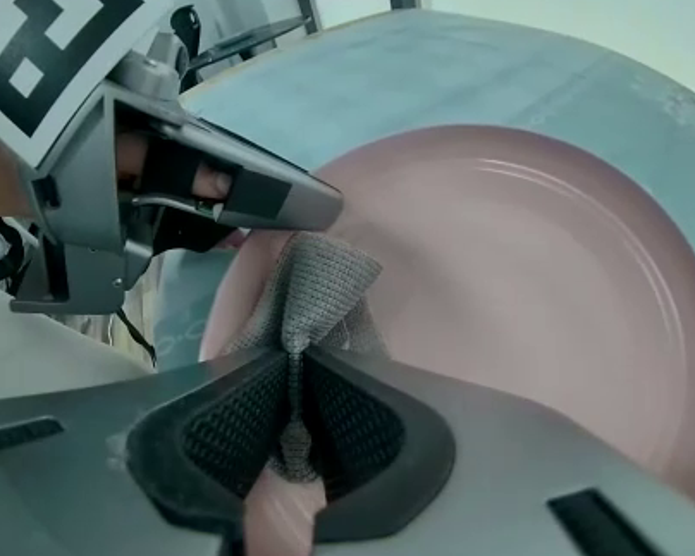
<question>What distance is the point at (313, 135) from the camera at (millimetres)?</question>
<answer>237 mm.</answer>
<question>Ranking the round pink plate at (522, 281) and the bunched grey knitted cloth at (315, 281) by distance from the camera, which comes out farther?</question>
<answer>The round pink plate.</answer>
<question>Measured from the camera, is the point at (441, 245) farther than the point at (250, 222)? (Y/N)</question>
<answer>Y.</answer>
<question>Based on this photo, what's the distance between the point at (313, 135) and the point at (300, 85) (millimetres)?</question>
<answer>163 mm.</answer>
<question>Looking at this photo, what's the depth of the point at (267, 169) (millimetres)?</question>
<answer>99 mm.</answer>
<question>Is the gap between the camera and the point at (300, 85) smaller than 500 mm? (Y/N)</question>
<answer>Y.</answer>
